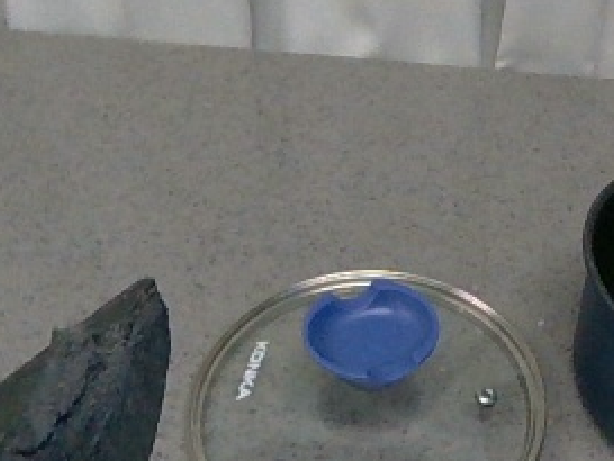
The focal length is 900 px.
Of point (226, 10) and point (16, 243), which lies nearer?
point (16, 243)

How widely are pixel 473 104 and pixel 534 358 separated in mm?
258

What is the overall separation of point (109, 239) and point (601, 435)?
0.300m

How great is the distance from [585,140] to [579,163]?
0.101 ft

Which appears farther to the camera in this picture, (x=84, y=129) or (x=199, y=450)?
(x=84, y=129)

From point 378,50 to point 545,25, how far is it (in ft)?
0.441

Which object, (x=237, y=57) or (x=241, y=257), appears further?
(x=237, y=57)

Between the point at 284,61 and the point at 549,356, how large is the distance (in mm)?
349

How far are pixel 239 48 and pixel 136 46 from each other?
8.1 centimetres

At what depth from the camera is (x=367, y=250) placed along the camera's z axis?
53.2cm

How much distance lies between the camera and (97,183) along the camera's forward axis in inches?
23.37

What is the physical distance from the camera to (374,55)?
0.714 meters

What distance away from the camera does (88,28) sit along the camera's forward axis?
75.0 centimetres

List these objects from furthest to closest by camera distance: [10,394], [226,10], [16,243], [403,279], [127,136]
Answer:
[226,10] → [127,136] → [16,243] → [403,279] → [10,394]

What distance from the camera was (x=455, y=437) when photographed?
16.53 inches

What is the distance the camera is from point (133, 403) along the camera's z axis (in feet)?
0.308

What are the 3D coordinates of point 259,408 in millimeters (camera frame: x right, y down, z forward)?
(-21, 83, 442)

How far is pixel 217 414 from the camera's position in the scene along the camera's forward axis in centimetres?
44.0

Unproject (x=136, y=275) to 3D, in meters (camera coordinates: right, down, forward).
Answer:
(-0.093, 0.024, 0.524)

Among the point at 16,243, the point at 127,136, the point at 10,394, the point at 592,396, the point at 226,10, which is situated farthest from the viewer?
the point at 226,10

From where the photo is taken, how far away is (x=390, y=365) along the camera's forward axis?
0.400m

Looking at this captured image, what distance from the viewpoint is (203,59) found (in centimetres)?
71.5

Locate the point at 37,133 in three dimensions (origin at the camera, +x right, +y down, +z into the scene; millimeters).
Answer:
(-181, -67, 643)
